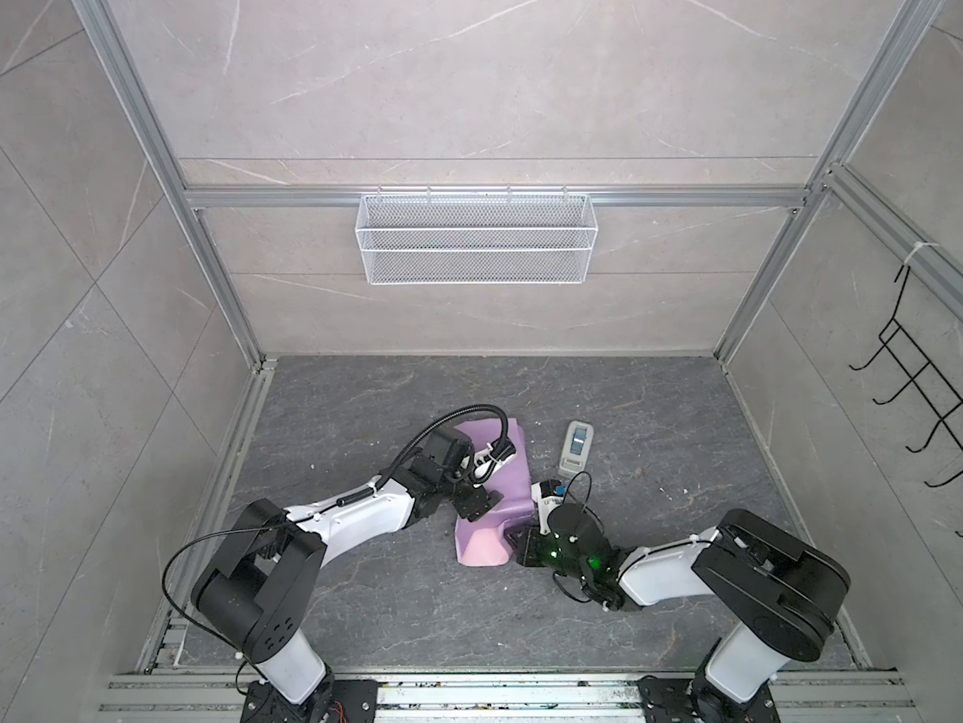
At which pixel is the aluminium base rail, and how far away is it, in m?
(426, 721), 0.741 m
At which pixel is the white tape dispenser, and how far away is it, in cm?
(576, 449), 100.9 cm
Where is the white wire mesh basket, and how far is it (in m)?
(553, 243), 0.901 m
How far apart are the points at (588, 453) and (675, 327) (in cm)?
42.9
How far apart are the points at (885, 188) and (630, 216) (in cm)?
40.2
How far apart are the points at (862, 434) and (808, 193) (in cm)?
45.3
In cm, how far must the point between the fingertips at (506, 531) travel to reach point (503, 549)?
3.2
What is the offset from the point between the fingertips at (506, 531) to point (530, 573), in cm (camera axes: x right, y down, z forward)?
4.3, 6.8, -2.6
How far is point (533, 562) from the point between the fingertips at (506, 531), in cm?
10.6
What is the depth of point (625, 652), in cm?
80.6
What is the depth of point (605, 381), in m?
1.180
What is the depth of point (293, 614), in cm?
47.8
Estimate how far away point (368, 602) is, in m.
0.856
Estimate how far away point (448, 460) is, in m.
0.722
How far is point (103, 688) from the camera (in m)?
0.762
